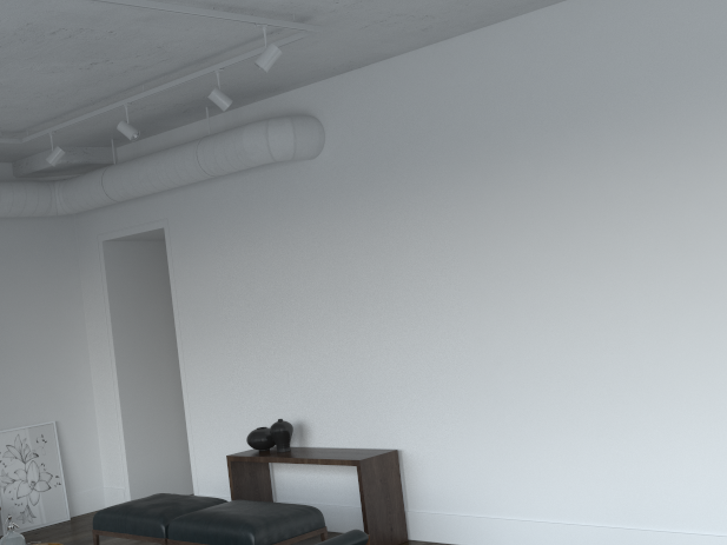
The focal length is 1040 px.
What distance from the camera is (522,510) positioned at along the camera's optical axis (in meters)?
6.46

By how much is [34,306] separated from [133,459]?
1643 millimetres

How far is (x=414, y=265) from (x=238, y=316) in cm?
184

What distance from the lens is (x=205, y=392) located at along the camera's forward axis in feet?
27.9

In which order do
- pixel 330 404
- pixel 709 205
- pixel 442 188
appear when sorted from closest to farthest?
1. pixel 709 205
2. pixel 442 188
3. pixel 330 404

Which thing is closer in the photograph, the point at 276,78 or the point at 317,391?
the point at 276,78

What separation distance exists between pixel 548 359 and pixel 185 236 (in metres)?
3.52

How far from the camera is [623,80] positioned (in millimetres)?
5823

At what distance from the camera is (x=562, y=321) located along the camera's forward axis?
244 inches

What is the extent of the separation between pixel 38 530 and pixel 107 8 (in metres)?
5.38

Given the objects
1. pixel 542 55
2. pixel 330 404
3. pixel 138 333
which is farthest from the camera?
pixel 138 333

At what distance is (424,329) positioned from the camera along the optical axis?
6.89 meters

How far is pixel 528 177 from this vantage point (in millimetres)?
6277

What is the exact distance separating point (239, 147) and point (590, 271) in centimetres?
269

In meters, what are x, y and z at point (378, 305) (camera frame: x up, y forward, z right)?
(-0.23, 7.15, 0.10)

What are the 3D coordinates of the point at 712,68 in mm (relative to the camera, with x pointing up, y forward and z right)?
(1057, 5481, 1805)

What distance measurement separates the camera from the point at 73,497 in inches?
368

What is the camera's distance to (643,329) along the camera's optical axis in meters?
5.84

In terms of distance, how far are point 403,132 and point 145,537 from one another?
3103 millimetres

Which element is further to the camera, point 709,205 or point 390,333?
point 390,333

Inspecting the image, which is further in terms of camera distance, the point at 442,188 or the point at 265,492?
the point at 265,492

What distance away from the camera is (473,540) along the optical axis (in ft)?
22.0

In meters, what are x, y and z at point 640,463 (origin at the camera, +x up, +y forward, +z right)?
(-1.07, 5.90, 1.55)
